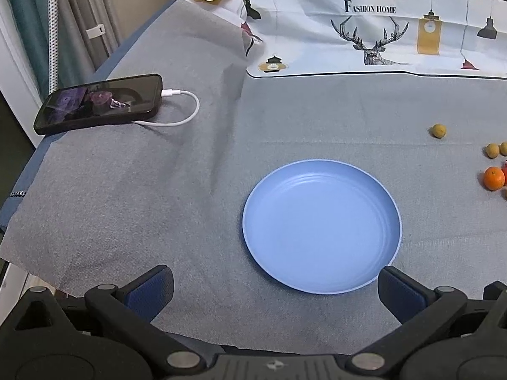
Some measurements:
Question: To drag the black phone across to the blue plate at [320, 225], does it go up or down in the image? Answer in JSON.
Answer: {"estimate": "down"}

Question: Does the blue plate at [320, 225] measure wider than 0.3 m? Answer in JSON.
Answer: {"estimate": false}

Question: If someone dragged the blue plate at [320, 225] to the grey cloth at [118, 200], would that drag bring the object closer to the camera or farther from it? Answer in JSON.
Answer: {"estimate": "closer"}

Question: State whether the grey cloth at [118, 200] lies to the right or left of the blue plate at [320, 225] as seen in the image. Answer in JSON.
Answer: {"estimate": "left"}

